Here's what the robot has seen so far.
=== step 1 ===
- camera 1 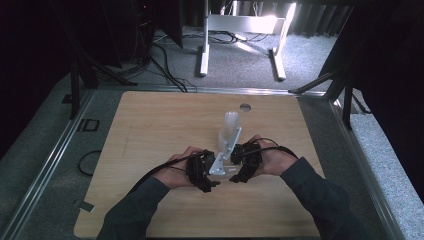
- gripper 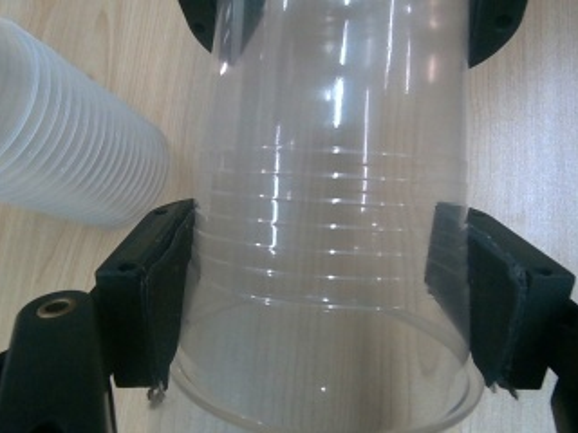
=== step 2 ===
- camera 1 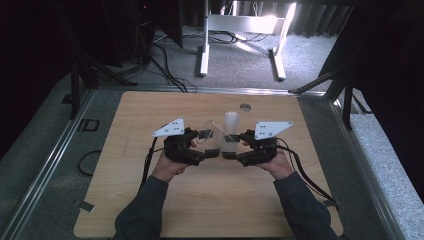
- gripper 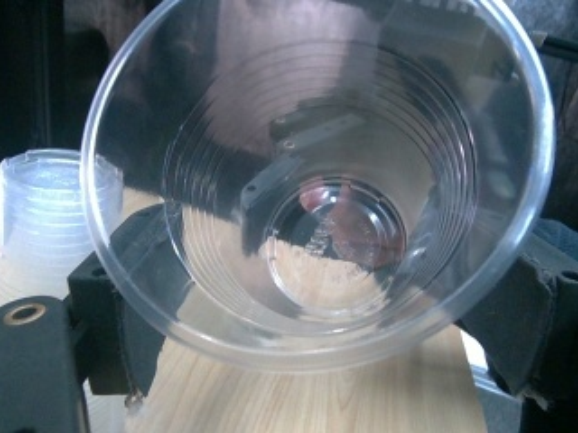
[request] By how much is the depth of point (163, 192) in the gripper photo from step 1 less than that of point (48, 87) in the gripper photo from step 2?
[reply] 102.2 cm.
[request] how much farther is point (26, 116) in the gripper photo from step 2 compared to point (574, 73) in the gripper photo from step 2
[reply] 22.5 cm.
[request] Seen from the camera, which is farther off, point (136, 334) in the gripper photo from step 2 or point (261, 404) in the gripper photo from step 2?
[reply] Point (261, 404) in the gripper photo from step 2.
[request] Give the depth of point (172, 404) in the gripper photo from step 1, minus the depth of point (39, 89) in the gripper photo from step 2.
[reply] -104.6 cm.
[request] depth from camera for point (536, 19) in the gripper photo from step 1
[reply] 19.0 cm.
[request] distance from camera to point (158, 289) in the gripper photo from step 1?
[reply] 7.4 cm.
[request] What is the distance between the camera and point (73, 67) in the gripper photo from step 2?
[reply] 131.5 cm.
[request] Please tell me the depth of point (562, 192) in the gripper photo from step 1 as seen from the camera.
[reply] 17.1 cm.
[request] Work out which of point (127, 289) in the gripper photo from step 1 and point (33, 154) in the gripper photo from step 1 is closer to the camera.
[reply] Point (127, 289) in the gripper photo from step 1.
